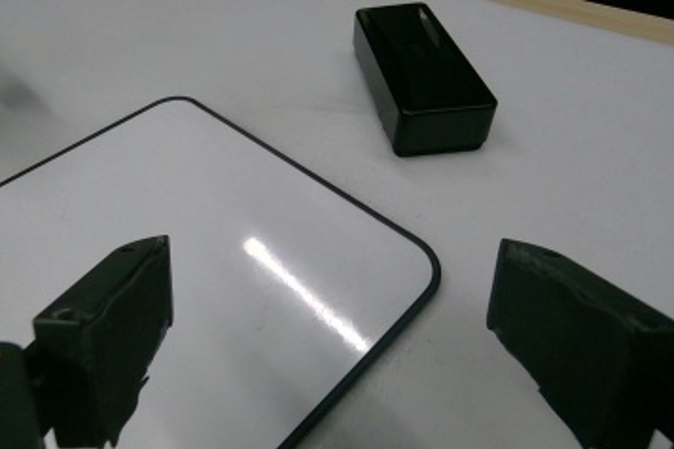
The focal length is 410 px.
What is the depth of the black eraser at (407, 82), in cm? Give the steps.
True size ≈ 5.1 cm
Endpoints: (373, 96), (465, 61)
Size in pixels = √((465 - 373)² + (96 - 61)²) = 98 px
Depth = focal length · true size / size in pixels = 410 · 5.1 / 98 = 21.3 cm
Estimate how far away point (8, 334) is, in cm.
16.3
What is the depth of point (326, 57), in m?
0.292
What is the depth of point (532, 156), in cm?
21.1
